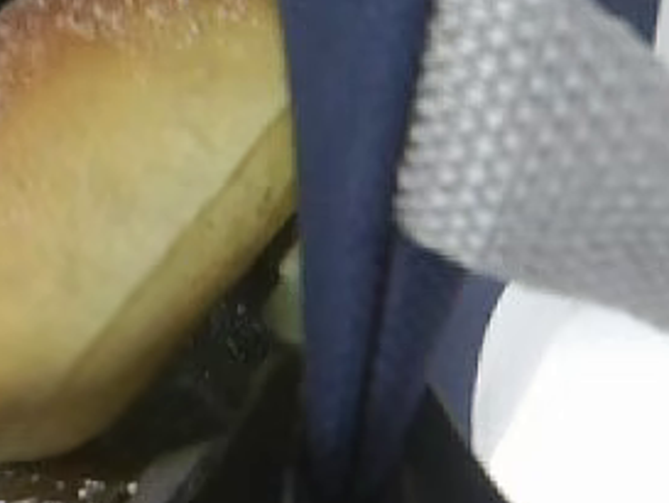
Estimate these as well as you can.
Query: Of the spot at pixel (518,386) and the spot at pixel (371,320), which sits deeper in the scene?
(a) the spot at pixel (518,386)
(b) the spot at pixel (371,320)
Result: (a)
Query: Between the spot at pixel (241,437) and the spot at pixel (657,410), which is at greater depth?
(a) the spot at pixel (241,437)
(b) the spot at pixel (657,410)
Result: (b)
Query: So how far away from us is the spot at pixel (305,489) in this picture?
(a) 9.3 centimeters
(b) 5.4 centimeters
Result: (a)
